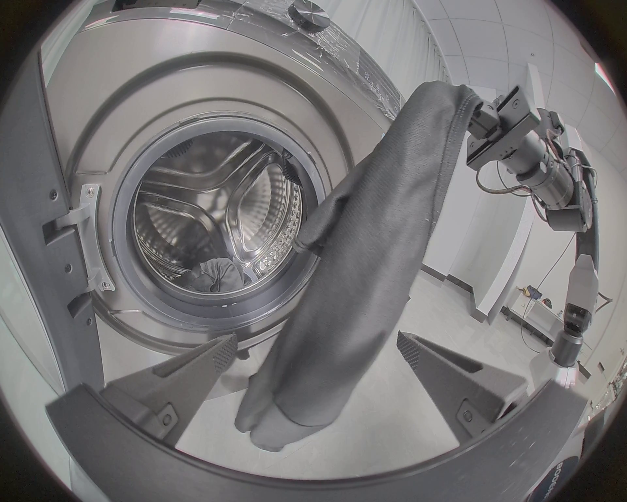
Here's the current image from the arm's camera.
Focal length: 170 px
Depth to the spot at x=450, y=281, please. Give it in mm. 2063 millimetres
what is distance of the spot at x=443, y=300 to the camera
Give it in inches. 54.1 inches
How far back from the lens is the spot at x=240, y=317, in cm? 28.6 centimetres
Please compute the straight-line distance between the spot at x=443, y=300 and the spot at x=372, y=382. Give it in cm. 136.6 centimetres
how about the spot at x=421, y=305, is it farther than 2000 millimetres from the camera No
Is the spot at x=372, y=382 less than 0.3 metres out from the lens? No
